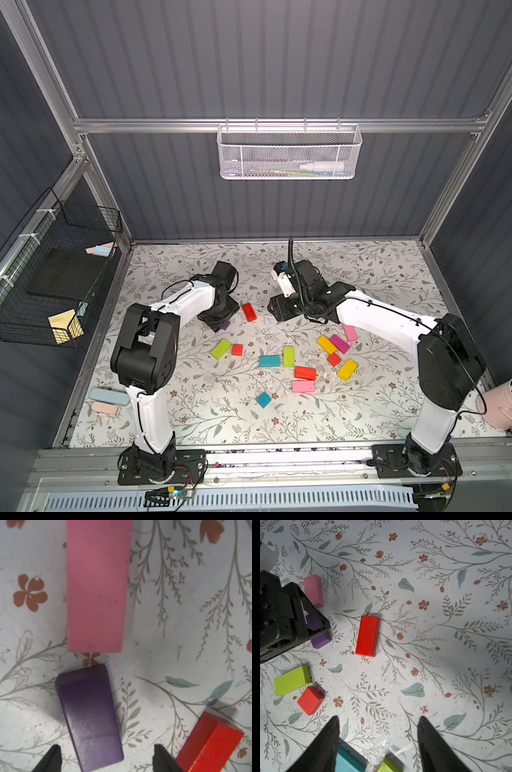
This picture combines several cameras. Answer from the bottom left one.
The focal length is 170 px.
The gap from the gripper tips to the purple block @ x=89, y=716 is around 1 in.
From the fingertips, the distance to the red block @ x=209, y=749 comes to 3 in.
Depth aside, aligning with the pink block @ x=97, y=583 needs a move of 0 in left and 3 in up.
